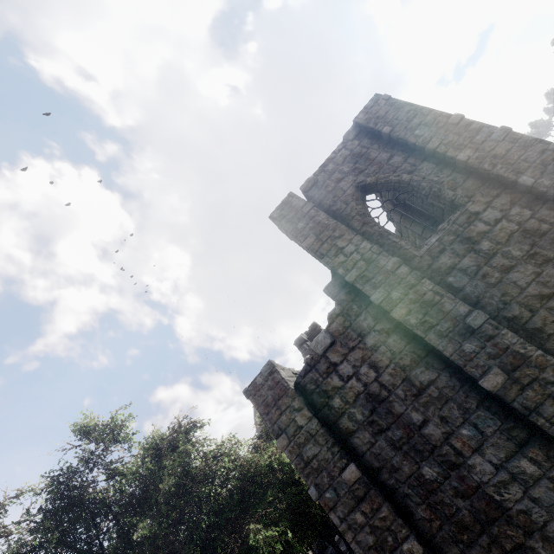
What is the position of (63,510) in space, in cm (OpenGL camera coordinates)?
(-685, -749, -890)

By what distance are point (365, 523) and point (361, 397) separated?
8.62 ft

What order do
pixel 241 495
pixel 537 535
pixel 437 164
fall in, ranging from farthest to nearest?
1. pixel 241 495
2. pixel 437 164
3. pixel 537 535

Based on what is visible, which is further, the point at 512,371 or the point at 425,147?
the point at 425,147

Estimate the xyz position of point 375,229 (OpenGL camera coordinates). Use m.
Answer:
(3.09, 1.48, -8.72)

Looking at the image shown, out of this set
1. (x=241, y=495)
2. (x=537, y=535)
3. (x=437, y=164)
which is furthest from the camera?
(x=241, y=495)

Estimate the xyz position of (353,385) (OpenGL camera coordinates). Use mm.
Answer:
(2086, -2958, -7543)

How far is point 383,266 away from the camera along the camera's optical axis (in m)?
7.90

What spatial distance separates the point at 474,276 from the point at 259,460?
31.9 ft

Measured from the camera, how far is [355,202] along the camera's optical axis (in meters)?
9.38

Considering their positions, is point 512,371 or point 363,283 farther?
point 363,283

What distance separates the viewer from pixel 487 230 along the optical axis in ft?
24.0

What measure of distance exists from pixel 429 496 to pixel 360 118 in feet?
37.3

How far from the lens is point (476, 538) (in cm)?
566

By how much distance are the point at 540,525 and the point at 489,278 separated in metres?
5.01

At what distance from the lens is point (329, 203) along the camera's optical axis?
32.3ft

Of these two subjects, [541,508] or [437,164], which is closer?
[541,508]

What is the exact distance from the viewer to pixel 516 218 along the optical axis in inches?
281

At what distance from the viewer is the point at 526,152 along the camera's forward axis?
285 inches

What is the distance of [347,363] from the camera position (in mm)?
7805

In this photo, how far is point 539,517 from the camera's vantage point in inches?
211

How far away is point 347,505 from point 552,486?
4107 millimetres

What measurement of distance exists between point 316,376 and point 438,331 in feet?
11.4
